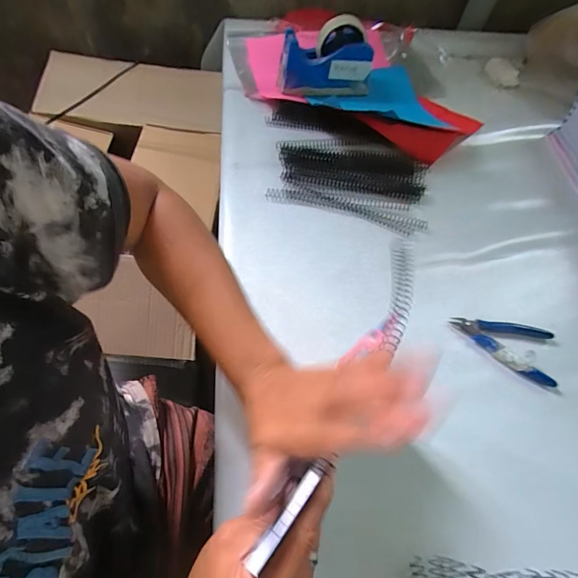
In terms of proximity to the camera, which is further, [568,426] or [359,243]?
[359,243]

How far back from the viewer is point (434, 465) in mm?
365

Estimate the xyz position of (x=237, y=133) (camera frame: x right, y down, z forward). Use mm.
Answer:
(-89, -266, 635)

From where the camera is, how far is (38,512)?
199 mm

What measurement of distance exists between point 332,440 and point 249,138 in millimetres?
551

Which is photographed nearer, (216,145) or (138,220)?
(138,220)

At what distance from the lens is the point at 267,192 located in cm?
54.7

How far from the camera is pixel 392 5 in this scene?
1.174 metres

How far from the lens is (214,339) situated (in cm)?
29.9

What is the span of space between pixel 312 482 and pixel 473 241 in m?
0.455

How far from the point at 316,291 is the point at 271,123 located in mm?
352

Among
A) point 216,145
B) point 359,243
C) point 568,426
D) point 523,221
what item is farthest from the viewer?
point 216,145

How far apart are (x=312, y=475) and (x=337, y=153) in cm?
51.6

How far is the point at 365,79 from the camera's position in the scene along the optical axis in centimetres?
69.4

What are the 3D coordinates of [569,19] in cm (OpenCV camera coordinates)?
(53.5, -51.6, 74.6)

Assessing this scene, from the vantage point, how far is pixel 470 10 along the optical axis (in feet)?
3.056

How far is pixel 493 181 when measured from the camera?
2.008 feet

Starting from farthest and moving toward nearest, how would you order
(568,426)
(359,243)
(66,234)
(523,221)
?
1. (523,221)
2. (359,243)
3. (568,426)
4. (66,234)

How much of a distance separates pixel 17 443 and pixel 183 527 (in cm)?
27.2

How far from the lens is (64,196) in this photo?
229 millimetres

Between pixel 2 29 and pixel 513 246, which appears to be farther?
pixel 2 29

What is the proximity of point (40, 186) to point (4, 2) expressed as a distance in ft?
3.373

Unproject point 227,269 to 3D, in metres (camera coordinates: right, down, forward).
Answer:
(-0.057, -0.018, 0.337)
